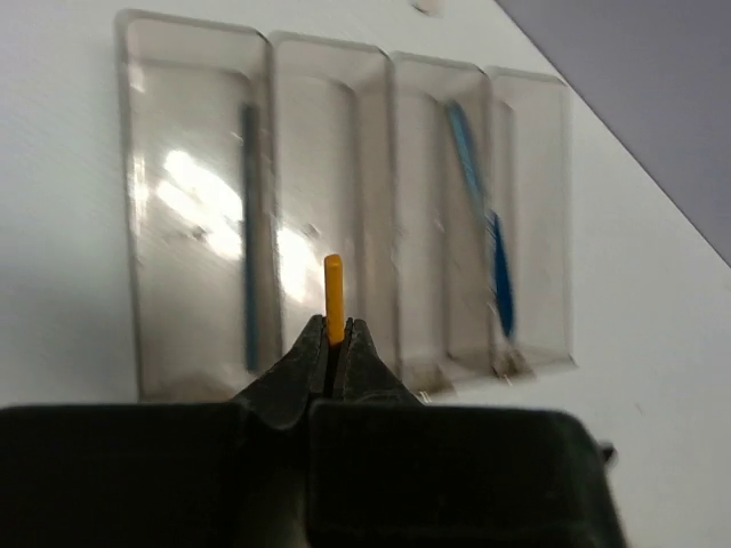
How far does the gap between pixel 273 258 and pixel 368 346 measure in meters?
0.222

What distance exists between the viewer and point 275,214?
32.4 centimetres

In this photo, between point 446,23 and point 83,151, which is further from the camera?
point 446,23

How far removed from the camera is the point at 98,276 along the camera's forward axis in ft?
0.928

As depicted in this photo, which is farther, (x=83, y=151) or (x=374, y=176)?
(x=374, y=176)

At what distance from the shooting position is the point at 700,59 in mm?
345

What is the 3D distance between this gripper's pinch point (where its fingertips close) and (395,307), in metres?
0.219

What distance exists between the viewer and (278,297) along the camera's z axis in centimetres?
32.7

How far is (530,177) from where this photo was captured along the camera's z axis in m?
0.414

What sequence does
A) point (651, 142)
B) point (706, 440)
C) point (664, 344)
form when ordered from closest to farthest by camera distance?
point (651, 142), point (664, 344), point (706, 440)

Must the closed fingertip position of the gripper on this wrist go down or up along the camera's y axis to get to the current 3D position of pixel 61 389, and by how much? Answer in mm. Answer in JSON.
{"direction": "down", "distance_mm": 53}

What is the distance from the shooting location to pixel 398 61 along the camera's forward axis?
35.6cm

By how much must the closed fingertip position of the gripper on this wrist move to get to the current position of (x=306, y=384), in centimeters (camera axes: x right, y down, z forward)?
(-0.5, 0.4, -6.1)

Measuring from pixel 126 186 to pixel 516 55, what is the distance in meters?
0.346

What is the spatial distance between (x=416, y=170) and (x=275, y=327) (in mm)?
169

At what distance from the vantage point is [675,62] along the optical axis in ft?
1.169

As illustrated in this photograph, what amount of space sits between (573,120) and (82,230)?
16.98 inches

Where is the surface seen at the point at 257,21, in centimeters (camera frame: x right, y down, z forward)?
(-7.0, -18.1, 31.3)

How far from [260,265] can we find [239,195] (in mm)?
51

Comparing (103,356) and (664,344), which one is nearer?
(103,356)

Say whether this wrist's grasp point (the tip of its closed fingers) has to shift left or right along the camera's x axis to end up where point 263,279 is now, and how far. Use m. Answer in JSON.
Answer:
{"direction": "left", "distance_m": 0.062}

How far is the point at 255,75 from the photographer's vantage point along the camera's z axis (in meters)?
0.313

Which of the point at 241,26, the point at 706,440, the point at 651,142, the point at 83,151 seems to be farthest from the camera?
the point at 706,440

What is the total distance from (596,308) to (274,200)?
344 millimetres

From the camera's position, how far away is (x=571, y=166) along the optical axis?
0.435 m

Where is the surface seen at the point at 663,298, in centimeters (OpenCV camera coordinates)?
(34.3, 2.3, 49.7)

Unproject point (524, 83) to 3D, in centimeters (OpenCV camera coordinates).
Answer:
(15.3, -17.7, 40.6)
